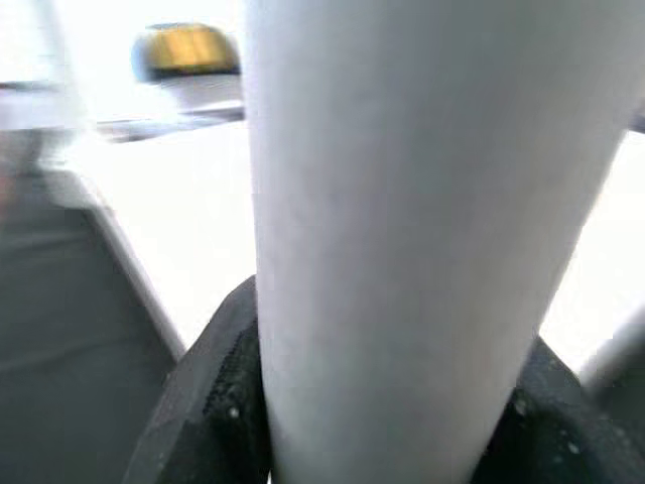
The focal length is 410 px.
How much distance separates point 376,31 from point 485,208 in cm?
2.2

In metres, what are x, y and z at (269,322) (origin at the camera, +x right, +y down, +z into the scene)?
(-0.007, 0.012, 0.055)

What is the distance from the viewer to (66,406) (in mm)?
182

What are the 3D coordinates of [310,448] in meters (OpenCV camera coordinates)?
(-0.001, 0.031, 0.058)

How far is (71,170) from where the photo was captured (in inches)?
11.34

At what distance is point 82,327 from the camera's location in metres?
0.213

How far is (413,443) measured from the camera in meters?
0.054

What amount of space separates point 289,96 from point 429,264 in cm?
2.5

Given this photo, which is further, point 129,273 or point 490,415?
point 129,273

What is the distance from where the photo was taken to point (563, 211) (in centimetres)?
4.8

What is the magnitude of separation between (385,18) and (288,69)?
11 millimetres

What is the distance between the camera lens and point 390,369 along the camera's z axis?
0.168 ft

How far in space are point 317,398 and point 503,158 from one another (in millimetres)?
37

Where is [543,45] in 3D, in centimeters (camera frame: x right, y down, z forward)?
(2.0, -1.7, 3.8)

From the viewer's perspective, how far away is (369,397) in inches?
2.05

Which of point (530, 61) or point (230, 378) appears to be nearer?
point (530, 61)

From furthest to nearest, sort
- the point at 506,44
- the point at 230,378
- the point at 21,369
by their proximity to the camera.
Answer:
1. the point at 21,369
2. the point at 230,378
3. the point at 506,44

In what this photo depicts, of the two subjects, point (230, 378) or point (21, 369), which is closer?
point (230, 378)

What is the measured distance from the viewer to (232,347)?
0.062m

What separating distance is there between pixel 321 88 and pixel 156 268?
0.685 feet

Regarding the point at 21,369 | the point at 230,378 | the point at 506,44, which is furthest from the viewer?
the point at 21,369

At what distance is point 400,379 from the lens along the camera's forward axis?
51mm
